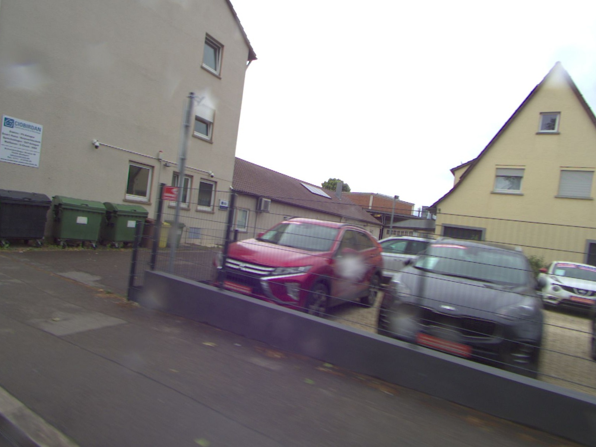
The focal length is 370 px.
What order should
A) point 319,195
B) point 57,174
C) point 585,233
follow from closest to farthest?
1. point 57,174
2. point 585,233
3. point 319,195

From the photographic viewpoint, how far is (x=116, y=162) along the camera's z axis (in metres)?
12.7

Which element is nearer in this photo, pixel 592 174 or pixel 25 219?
pixel 25 219

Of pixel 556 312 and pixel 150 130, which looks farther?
pixel 150 130

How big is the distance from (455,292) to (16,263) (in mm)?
8618

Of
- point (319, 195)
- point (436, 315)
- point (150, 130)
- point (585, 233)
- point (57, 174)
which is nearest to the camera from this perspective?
point (436, 315)

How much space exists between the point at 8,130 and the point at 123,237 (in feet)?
13.8

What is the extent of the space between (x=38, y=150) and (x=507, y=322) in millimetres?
12255

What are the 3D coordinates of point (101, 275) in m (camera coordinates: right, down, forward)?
(-4.21, 1.06, 7.68)

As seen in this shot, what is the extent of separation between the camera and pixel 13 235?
934 cm

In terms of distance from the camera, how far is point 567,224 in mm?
17104

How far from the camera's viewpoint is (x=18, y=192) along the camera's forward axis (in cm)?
1002

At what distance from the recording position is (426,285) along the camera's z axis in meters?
4.35

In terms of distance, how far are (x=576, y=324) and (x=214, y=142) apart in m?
14.4

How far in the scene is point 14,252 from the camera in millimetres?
8988

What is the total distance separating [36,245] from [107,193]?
116 inches

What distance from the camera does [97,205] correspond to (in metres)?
11.1

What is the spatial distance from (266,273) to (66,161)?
31.1ft

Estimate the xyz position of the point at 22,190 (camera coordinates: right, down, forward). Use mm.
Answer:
(-7952, -920, 10325)

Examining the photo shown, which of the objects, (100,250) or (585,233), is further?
(585,233)

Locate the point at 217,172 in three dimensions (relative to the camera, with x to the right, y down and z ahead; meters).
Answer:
(-3.78, -2.30, 17.18)

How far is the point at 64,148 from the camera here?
440 inches

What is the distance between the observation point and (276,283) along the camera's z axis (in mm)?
5152
